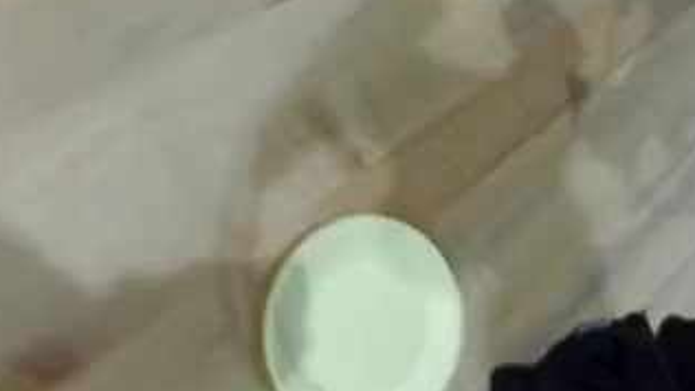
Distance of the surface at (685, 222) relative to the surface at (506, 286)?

Roughly 18.0cm.

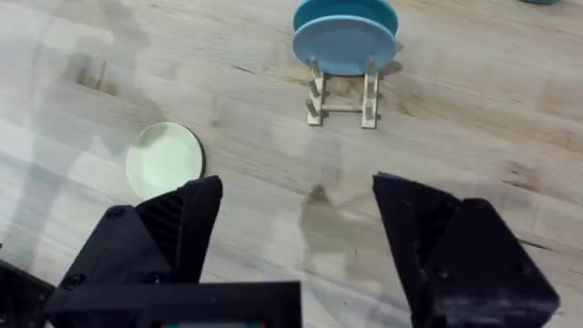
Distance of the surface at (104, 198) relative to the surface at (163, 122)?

Roughly 14.0cm.

